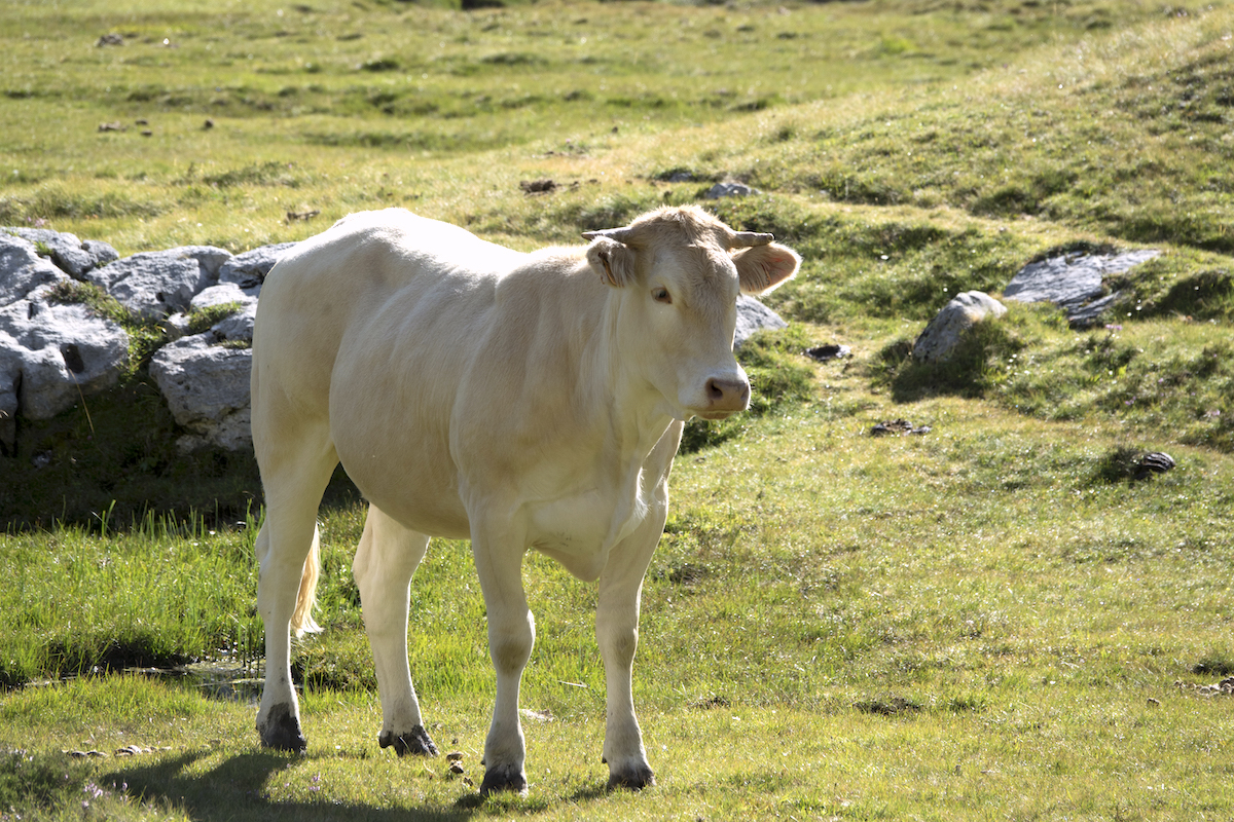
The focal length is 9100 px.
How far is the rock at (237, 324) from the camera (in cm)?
3070.0
